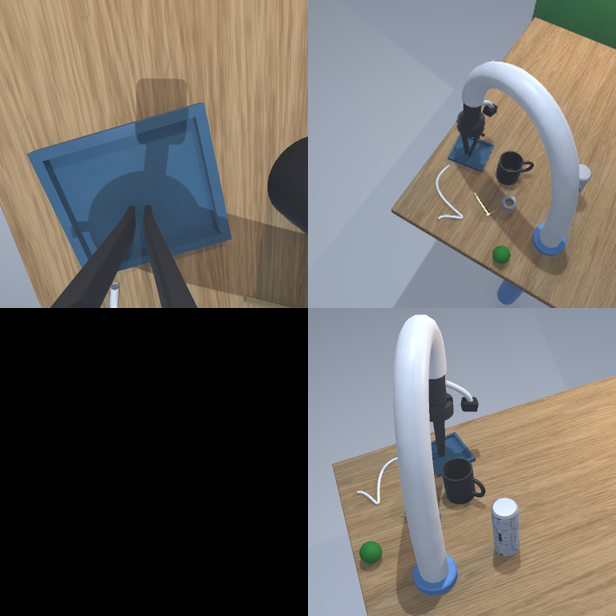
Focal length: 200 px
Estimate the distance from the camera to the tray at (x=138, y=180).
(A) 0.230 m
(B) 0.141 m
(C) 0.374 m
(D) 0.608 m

(B)

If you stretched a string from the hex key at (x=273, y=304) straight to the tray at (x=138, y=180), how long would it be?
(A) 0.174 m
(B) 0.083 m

(A)

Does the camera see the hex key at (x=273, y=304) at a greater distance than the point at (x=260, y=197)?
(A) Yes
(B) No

(A)

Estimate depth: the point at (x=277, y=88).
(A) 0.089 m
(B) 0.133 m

(B)

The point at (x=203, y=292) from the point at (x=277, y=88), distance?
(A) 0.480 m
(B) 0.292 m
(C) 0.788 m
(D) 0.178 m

(D)

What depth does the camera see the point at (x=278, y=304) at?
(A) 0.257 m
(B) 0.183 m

(B)

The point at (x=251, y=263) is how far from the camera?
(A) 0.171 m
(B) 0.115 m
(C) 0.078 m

(A)

